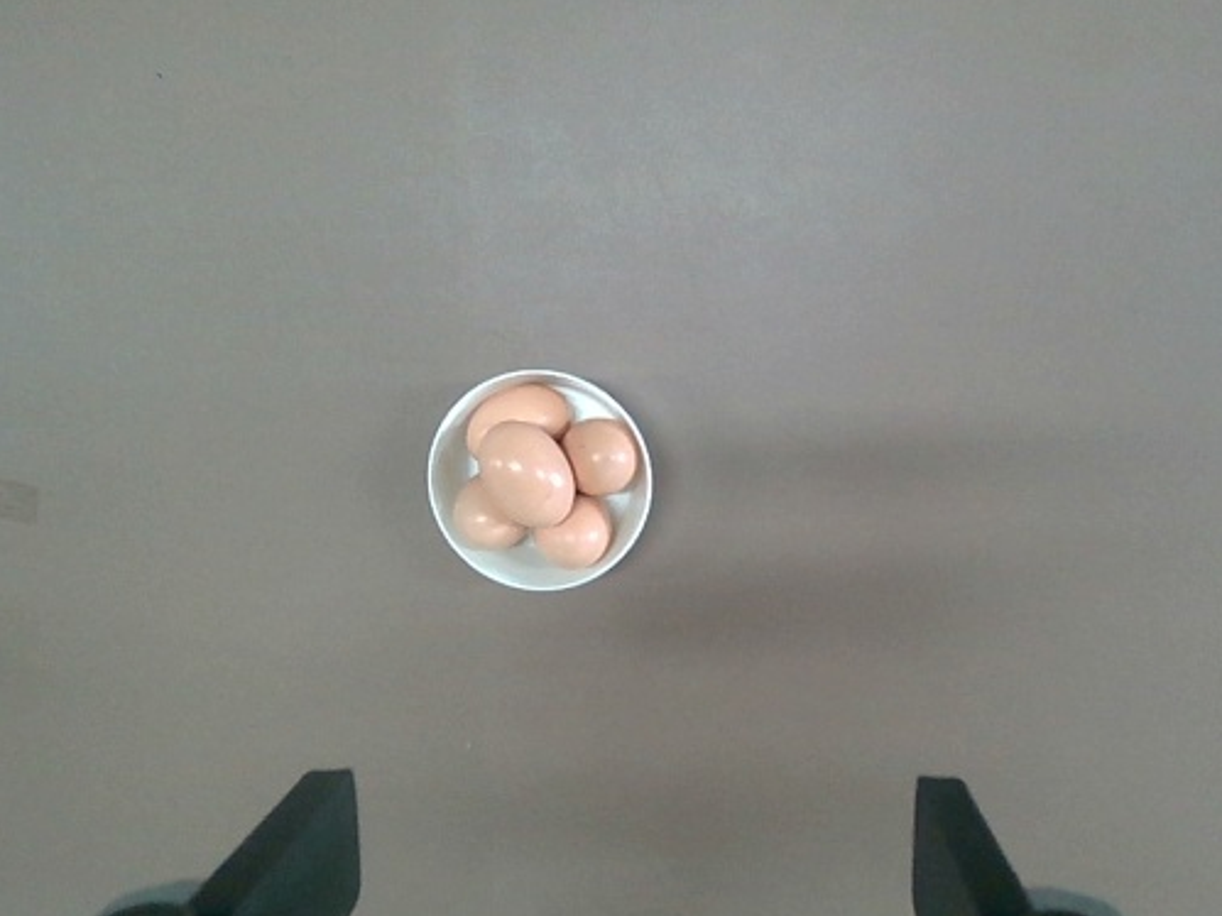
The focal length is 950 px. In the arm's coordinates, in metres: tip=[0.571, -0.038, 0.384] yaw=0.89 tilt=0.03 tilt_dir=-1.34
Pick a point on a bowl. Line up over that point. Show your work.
Bowl: pixel (520, 566)
Going straight down, the gripper lands at: (694, 466)
Error right in the picture ≈ -0.095 m
Error up in the picture ≈ -0.048 m
Picture right, in the arm's axes = (cos(yaw), sin(yaw)) = (cos(0.89), sin(0.89)) = (0.629, 0.777)
Picture up, in the arm's axes = (-sin(yaw), cos(yaw)) = (-0.777, 0.629)
Move = error right × picture right + error up × picture up = -0.095 × (0.629, 0.777) + (-0.048) × (-0.777, 0.629) = (-0.022, -0.104) m
Target = tip + move = (0.571, -0.038) + (-0.022, -0.104) = (0.549, -0.142) m
Length of the move = √((-0.022)² + (-0.104)²) = 0.106 m
Already lined up (within 0.02 m)? 0.106 ≥ 0.02, so no
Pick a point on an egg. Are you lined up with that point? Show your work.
Egg: pixel (525, 473)
Going straight down, the gripper lands at: (694, 466)
Error right in the picture ≈ -0.087 m
Error up in the picture ≈ 0.006 m
Picture right, in the arm's axes = (cos(yaw), sin(yaw)) = (cos(0.89), sin(0.89)) = (0.629, 0.777)
Picture up, in the arm's axes = (-sin(yaw), cos(yaw)) = (-0.777, 0.629)
Move = error right × picture right + error up × picture up = -0.087 × (0.629, 0.777) + 0.006 × (-0.777, 0.629) = (-0.059, -0.064) m
Target = tip + move = (0.571, -0.038) + (-0.059, -0.064) = (0.512, -0.102) m
Length of the move = √((-0.059)² + (-0.064)²) = 0.087 m
Lined up (within 0.02 m)? 0.087 ≥ 0.02, so no
